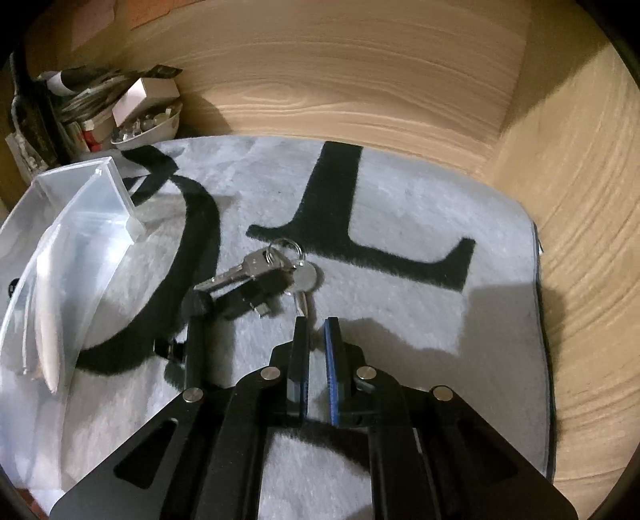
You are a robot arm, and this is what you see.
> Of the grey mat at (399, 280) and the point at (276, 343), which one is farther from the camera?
It's the grey mat at (399, 280).
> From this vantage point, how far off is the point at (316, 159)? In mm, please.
It's 228 millimetres away.
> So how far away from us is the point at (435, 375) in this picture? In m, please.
It's roughly 0.121 metres from the lens.
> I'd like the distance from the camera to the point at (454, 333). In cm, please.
Estimated at 13.5 centimetres.
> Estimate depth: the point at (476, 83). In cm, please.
The camera is 17.7 centimetres from the point at (476, 83).
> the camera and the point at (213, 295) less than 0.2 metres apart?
Yep
